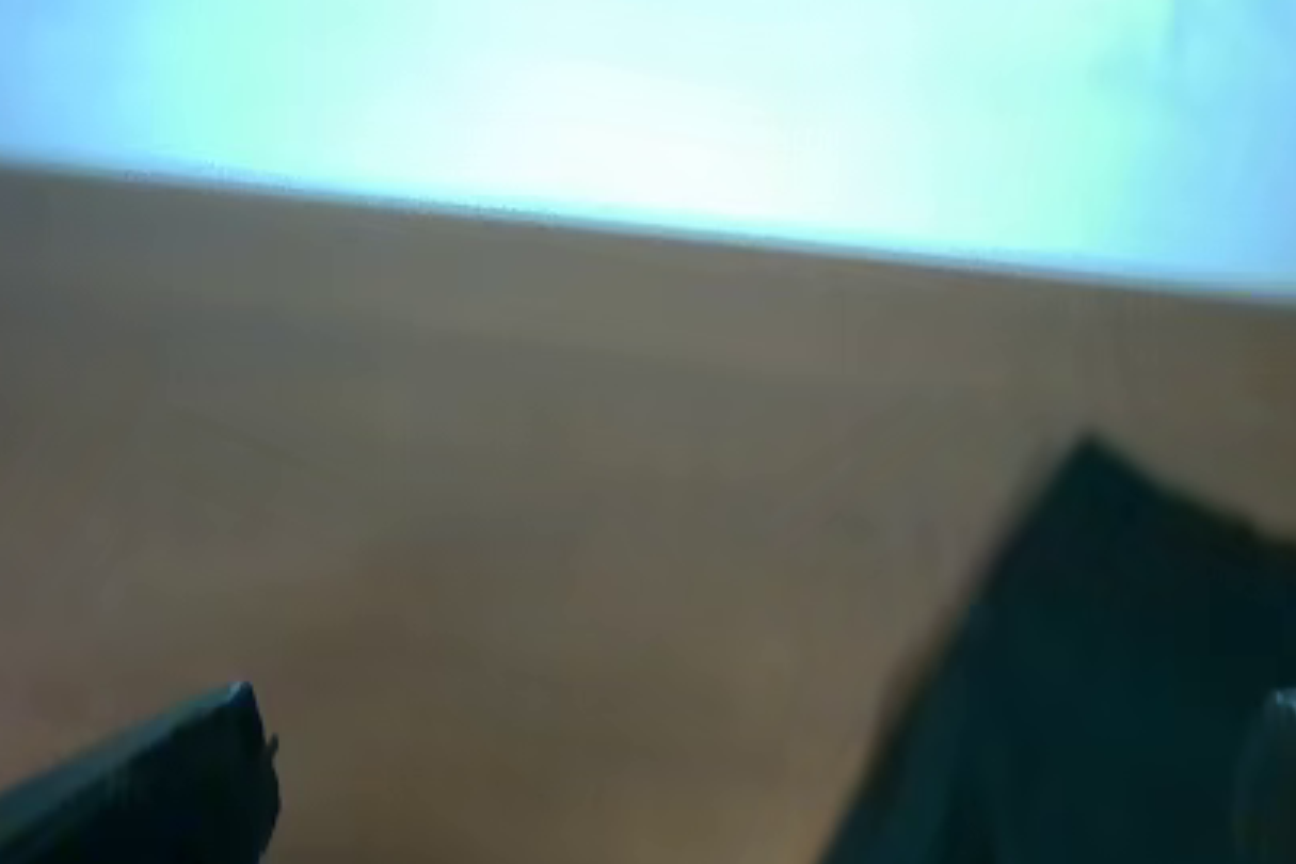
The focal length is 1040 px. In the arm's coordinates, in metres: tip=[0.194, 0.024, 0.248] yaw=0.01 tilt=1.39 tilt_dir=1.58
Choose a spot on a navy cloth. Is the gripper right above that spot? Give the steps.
Navy cloth: pixel (1038, 811)
Going straight down, the gripper lands: below the picture
Gap right in the picture ≈ 0.105 m
Gap up in the picture ≈ 0.146 m
Picture right, in the arm's axes = (cos(yaw), sin(yaw)) = (cos(0.01), sin(0.01)) = (1.000, 0.010)
Picture up, in the arm's axes = (-sin(yaw), cos(yaw)) = (-0.010, 1.000)
Move = gap right · picture right + gap up · picture up = 0.105 · (1.000, 0.010) + 0.146 · (-0.010, 1.000) = (0.104, 0.147) m
Target = tip + move = (0.194, 0.024) + (0.104, 0.147) = (0.298, 0.171) m
Distance to move = √(0.104² + 0.147²) = 0.180 m
Lined up (within 0.02 m)? 0.180 ≥ 0.02, so no
